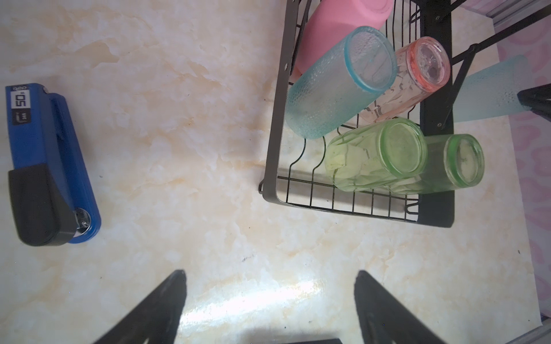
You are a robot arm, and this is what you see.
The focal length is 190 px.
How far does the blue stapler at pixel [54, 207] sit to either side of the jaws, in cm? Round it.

Should be 18cm to the left.

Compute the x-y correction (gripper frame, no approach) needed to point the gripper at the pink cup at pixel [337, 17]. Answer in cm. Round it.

Move the gripper 8cm to the right and 13cm up.

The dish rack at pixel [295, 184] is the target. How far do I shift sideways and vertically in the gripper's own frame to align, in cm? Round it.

It's 4cm to the right and 6cm down.

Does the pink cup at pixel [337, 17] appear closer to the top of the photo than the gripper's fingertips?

Yes.

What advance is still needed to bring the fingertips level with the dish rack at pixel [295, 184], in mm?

187mm or so.

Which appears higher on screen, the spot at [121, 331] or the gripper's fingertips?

In the picture, the gripper's fingertips appear higher than the spot at [121, 331].

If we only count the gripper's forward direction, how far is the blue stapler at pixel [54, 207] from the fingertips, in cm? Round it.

Approximately 7cm.

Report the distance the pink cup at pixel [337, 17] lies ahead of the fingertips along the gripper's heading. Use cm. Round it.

About 19cm along the axis.

